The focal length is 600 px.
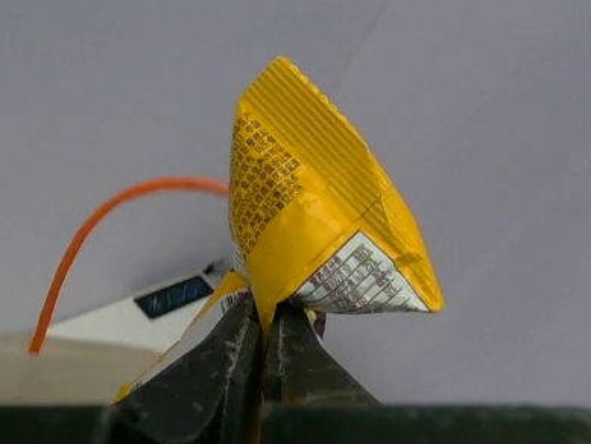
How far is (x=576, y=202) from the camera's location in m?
0.55

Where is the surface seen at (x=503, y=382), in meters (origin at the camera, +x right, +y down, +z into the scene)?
(0.215, 0.165, 0.609)

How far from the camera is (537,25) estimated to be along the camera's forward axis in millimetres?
539

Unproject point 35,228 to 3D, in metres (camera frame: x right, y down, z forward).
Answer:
(-0.202, 0.005, 0.462)

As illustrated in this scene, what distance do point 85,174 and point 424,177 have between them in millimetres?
335

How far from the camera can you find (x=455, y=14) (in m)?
0.58

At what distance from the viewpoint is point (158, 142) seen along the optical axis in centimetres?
49.6

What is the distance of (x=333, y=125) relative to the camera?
12.7cm

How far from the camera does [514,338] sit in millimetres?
596

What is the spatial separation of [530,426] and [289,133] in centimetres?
10.1

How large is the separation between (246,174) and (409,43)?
0.52 m

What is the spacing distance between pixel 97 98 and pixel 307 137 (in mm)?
324

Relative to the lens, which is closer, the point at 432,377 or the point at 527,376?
the point at 527,376

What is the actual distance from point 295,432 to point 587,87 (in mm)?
567

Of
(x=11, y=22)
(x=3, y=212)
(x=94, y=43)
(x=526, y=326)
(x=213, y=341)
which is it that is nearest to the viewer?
(x=213, y=341)

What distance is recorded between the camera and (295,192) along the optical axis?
0.13 metres

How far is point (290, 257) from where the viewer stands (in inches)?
5.00

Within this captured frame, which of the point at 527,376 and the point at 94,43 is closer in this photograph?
the point at 94,43

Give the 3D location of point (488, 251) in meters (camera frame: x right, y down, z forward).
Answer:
(0.193, 0.030, 0.596)

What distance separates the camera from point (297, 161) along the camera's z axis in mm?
127

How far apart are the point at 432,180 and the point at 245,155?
0.51m

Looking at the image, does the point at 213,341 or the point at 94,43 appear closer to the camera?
the point at 213,341

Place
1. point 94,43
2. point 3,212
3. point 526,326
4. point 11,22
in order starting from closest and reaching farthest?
point 11,22 → point 94,43 → point 3,212 → point 526,326
